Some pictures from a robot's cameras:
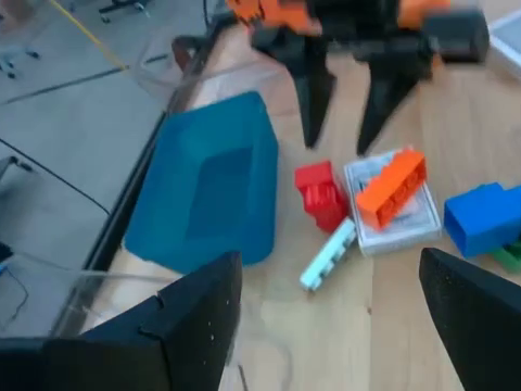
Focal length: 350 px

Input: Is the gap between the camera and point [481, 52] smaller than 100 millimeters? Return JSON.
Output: {"answer": false}
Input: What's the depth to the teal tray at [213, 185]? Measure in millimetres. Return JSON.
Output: {"answer_mm": 427}
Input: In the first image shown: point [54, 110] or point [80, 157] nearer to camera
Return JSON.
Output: {"answer": "point [80, 157]"}
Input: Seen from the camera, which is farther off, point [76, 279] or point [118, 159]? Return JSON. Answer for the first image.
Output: {"answer": "point [118, 159]"}
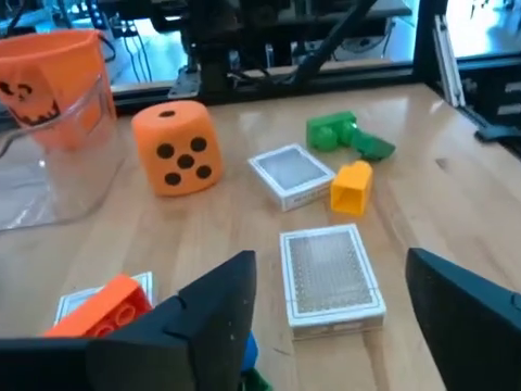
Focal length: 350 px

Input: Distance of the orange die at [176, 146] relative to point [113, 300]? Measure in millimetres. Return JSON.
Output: {"answer_mm": 180}
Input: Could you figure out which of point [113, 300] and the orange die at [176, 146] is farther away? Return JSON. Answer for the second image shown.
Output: {"answer": "orange die at [176, 146]"}
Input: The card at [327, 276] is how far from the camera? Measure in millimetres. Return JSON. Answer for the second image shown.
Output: {"answer_mm": 252}
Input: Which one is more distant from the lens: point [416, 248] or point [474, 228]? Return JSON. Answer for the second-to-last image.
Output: {"answer": "point [416, 248]"}
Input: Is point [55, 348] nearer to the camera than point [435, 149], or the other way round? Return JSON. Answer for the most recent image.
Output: {"answer": "point [55, 348]"}
